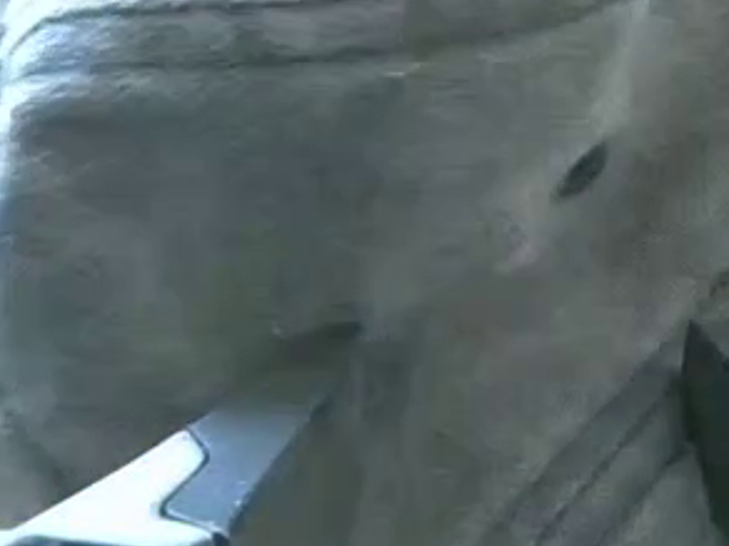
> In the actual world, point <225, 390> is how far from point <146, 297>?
1.5 cm
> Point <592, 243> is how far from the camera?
10.1 cm
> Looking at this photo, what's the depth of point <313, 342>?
10.1 cm
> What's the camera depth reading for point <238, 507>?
6.4 cm
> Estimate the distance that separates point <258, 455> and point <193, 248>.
3.1 cm
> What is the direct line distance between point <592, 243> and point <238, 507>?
5.7 cm
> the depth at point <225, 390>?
10.1 cm
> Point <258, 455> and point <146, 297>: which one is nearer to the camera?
Point <258, 455>
